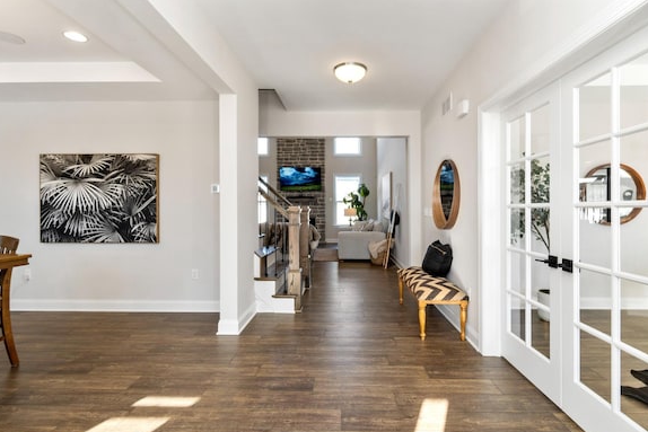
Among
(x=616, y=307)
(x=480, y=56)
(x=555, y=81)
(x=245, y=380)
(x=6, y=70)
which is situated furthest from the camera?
(x=6, y=70)

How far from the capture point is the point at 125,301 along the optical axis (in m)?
4.34

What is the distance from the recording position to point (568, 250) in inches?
77.5

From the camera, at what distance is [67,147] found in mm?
4370

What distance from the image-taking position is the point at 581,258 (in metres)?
1.89

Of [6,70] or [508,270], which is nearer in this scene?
[508,270]

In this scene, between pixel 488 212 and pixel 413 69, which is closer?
pixel 488 212

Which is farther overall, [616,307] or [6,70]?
[6,70]

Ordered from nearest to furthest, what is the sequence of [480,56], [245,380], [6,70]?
[245,380] < [480,56] < [6,70]

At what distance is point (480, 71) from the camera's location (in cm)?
301

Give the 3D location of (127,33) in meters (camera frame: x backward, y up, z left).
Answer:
(-2.64, 1.28, 1.38)

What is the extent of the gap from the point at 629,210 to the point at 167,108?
4350mm

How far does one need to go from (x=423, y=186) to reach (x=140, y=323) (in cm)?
385

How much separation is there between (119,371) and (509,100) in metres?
3.41

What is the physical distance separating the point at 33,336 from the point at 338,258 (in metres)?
5.95

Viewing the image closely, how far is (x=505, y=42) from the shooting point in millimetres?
2545

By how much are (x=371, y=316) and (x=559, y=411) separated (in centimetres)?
210

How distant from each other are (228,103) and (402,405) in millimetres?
2933

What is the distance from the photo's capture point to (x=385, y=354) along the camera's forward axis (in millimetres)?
2910

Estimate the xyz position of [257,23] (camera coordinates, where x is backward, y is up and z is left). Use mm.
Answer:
(-2819, 1464, 499)

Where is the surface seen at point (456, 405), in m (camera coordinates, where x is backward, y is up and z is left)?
(-2.13, -1.12, -0.79)

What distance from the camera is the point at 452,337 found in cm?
330

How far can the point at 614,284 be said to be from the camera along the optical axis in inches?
65.1
